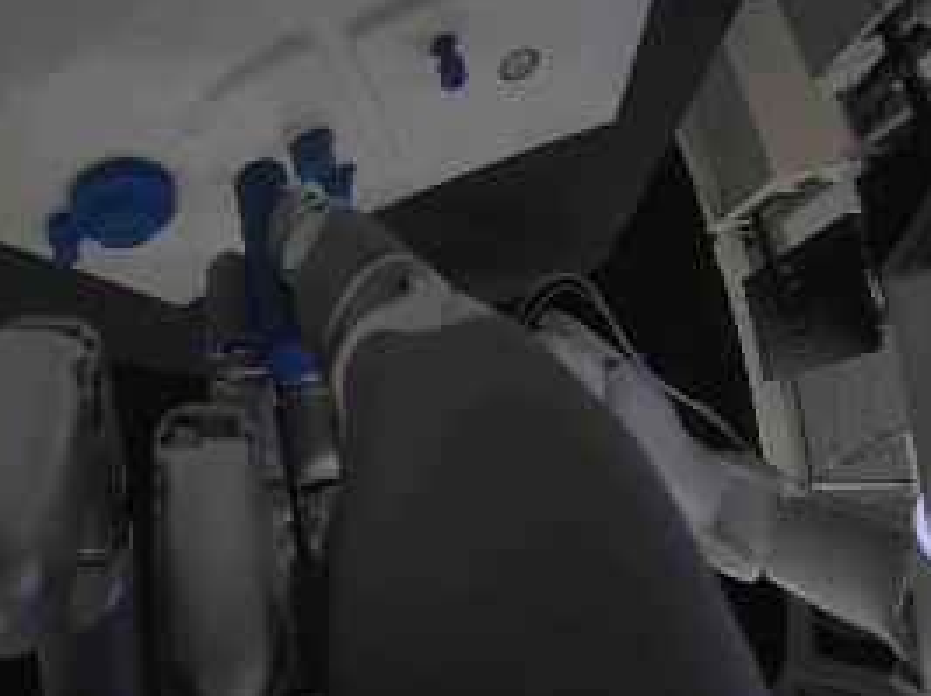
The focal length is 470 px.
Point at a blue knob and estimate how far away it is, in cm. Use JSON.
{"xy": [113, 208], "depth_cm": 21.3}
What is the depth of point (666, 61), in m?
0.252
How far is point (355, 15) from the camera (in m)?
0.178
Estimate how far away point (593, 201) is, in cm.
44.6
